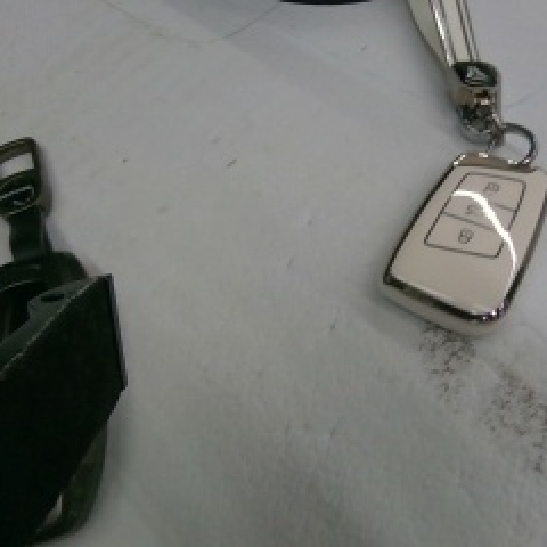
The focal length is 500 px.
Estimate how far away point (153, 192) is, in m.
0.19
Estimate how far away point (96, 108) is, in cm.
21.9
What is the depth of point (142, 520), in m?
0.14
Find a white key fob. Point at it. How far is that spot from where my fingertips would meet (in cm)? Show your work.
Where the fingertips would meet: pixel (341, 301), depth ~ 11.2 cm
White key fob: pixel (461, 256), depth ~ 15.5 cm
Ahead = object depth - fingertip depth = 15.5 - 11.2 = 4.3 cm
Right of the fingertips ~ 4.1 cm
Down from the fingertips ~ -1.2 cm
Straight-line distance = sqrt(ahead**2 + right**2 + down**2) = sqrt(4.3**2 + 4.1**2 + (-1.2)**2) = 6.1 cm
